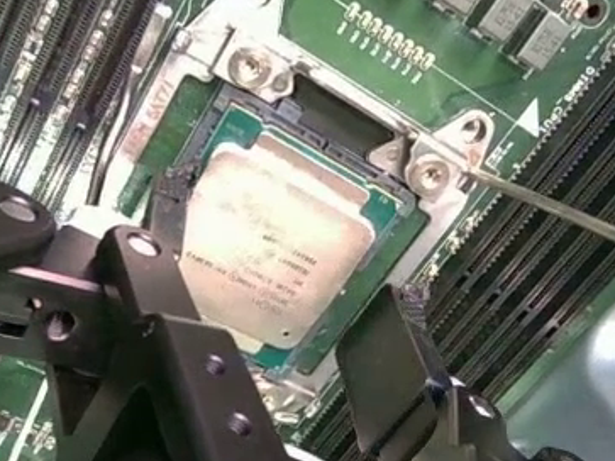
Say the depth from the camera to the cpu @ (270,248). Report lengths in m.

Roughly 0.151m from the viewpoint.

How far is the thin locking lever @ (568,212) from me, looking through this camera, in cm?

It's 12.6cm away.

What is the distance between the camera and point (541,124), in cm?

Approximately 15.8cm.

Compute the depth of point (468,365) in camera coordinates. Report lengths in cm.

Depth: 18.1cm.

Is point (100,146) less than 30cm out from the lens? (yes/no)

yes

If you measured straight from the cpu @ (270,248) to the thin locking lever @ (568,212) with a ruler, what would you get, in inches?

roughly 2.4in

